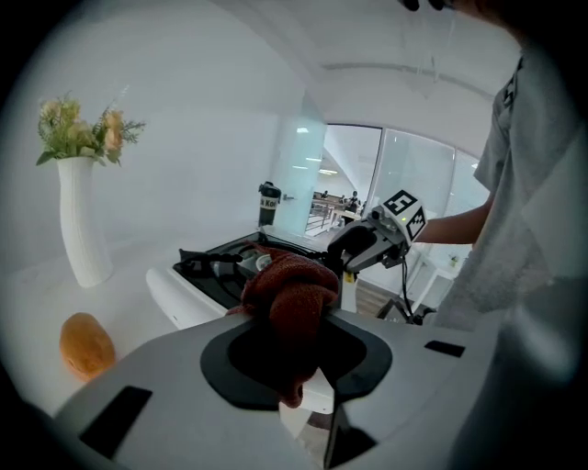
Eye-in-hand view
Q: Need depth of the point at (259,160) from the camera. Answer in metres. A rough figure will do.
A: approximately 1.14 metres
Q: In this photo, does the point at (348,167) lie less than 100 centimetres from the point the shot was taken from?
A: no
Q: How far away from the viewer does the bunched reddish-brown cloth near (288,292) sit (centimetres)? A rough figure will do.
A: approximately 8 centimetres
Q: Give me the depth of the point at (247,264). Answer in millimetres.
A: approximately 201 millimetres
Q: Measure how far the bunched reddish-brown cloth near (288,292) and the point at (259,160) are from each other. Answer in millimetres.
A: approximately 1319 millimetres
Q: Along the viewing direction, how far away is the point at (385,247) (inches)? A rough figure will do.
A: approximately 9 inches
